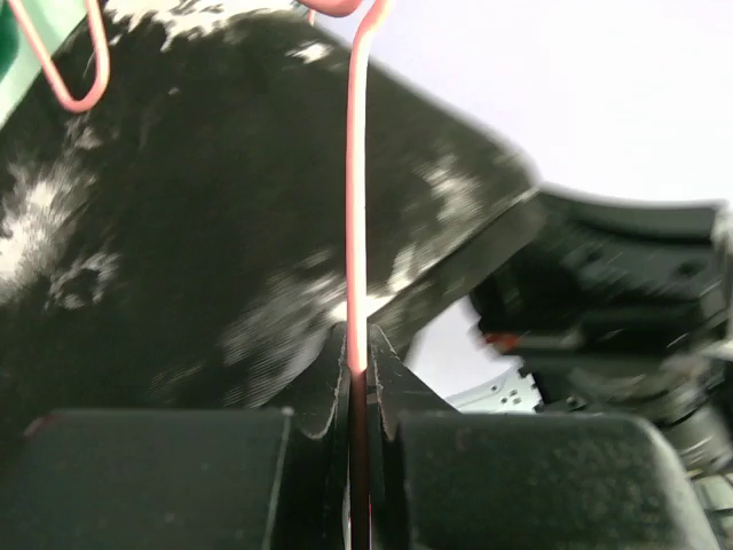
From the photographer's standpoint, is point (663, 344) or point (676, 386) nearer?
point (663, 344)

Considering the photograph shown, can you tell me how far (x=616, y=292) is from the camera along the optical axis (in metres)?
0.19

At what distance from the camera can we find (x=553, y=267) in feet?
0.65

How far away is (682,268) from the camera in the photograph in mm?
176

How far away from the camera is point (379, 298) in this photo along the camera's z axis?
16.1 centimetres

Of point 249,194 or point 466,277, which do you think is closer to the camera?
point 466,277

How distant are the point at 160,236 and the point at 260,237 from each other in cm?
5.0

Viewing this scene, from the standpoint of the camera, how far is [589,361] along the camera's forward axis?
0.19 meters

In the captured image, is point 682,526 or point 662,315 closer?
point 682,526

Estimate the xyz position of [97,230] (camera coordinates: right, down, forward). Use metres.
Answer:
(-0.129, -0.023, 0.212)

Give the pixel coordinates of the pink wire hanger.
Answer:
[356, 172]

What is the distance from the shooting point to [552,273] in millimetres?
200

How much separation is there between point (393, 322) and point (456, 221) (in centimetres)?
4.4

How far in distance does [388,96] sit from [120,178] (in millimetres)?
136

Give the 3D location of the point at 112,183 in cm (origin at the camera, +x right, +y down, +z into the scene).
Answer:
(-12.5, -4.7, 21.6)

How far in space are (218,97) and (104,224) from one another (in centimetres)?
8.1

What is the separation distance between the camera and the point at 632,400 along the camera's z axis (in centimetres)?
21.0

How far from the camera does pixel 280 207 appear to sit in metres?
0.19
